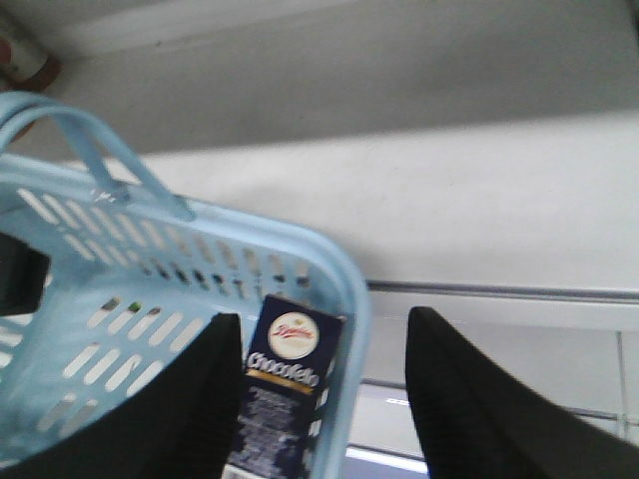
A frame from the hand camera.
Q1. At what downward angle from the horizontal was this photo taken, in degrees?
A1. 51°

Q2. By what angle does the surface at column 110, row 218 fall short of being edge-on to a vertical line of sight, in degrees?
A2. 1°

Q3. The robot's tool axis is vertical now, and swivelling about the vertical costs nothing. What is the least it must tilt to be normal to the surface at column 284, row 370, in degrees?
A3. 24°

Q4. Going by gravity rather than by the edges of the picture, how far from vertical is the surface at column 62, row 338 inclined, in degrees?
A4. 63°

